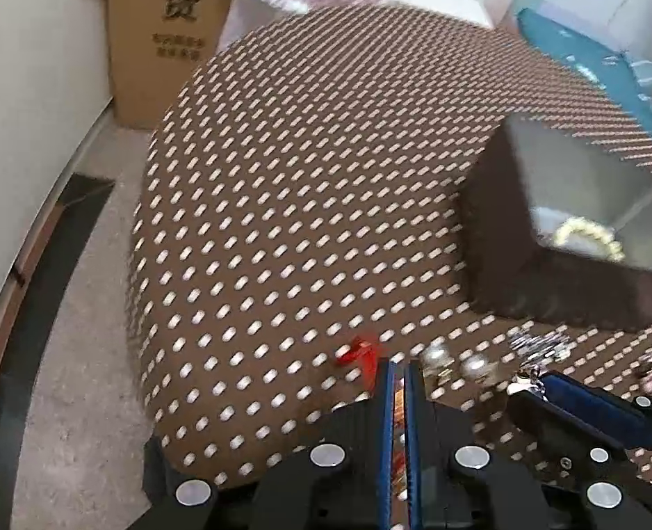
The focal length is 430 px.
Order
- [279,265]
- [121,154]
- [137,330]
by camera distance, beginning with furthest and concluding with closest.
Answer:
[121,154] → [279,265] → [137,330]

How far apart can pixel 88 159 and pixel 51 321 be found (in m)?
0.50

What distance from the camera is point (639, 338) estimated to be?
9.25 inches

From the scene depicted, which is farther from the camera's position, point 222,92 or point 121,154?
point 121,154

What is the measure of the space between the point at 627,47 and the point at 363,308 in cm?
188.4

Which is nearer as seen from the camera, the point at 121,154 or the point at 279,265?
the point at 279,265

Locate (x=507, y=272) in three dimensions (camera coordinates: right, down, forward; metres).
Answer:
(0.084, 0.003, 0.186)

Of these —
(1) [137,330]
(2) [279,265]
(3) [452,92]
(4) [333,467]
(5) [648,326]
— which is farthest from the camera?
(3) [452,92]

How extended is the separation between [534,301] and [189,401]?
0.580 feet

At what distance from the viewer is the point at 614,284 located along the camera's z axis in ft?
0.61

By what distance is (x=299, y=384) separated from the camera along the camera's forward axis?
0.18 m

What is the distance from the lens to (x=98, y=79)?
988 millimetres

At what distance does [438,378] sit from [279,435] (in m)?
0.08

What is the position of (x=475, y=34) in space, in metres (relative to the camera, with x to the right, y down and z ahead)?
(0.164, -0.270, 0.422)

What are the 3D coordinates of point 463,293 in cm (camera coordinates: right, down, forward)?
(7.5, 1.6, 22.6)

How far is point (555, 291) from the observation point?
0.19 metres

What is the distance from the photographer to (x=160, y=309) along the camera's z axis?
7.49 inches

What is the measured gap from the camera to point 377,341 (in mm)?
203

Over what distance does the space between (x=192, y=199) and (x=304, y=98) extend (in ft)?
0.39

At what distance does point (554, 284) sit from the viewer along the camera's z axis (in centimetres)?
18.9

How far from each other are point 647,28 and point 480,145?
172.0 centimetres

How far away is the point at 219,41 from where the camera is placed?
0.91 meters

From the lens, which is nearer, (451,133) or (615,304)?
(615,304)
